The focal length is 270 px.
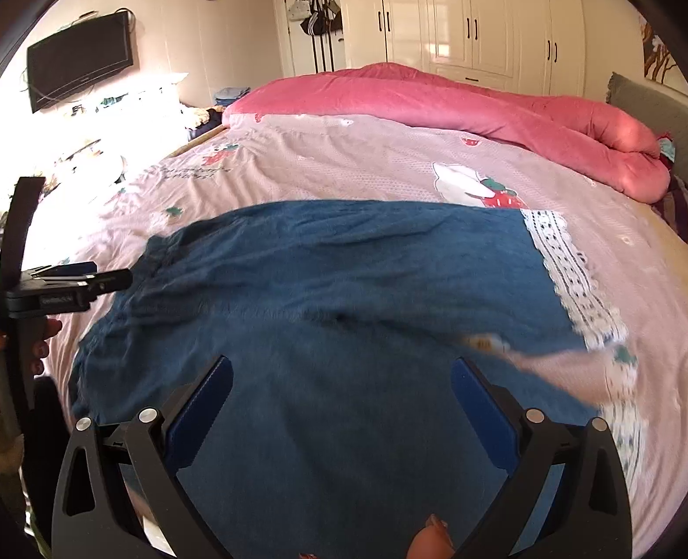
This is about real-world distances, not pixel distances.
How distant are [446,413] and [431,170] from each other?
355 millimetres

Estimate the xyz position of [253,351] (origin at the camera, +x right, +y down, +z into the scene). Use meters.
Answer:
(-0.065, 0.051, 0.181)

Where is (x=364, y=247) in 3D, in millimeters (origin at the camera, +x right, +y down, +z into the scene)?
(19, -31, 251)

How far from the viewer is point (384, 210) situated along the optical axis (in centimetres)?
29.3

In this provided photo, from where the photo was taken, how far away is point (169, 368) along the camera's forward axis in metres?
0.17

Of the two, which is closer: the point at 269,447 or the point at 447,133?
the point at 269,447

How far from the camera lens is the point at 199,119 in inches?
54.35

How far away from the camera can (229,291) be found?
0.726 ft

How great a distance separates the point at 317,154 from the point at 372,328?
38.5 cm

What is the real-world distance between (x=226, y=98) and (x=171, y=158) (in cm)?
176.8

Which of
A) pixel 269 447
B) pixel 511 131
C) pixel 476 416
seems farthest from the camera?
pixel 511 131

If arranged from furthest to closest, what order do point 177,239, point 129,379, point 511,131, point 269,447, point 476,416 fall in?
point 511,131 → point 177,239 → point 129,379 → point 269,447 → point 476,416

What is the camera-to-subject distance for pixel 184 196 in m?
0.40

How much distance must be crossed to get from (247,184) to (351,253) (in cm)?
25.8

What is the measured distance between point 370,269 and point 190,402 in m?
0.18

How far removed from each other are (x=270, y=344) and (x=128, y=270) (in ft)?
0.48

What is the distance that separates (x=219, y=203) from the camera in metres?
0.37

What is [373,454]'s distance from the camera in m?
0.13

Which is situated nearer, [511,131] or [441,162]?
[441,162]

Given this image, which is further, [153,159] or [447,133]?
[153,159]

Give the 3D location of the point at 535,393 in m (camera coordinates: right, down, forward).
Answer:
(0.127, 0.075, 0.132)

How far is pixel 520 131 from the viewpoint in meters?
0.47

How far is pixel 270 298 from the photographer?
21.4cm
